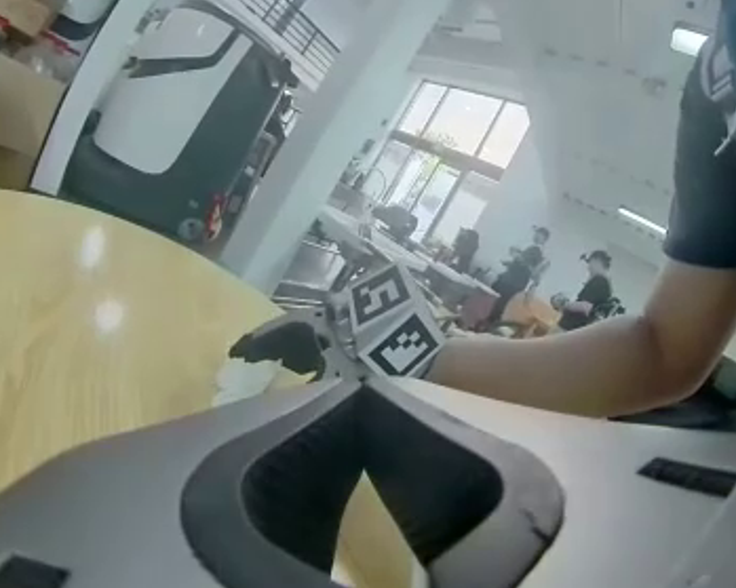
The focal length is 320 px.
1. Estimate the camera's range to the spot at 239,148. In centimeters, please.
136.7 centimeters.
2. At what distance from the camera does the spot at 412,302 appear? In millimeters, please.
It's 262 millimeters away.
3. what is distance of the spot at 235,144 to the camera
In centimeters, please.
Roughly 134.3 centimeters from the viewpoint.
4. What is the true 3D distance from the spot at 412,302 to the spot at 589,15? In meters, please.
About 2.666 meters apart.
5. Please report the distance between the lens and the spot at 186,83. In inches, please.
I'd estimate 40.9 inches.
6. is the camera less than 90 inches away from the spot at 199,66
yes
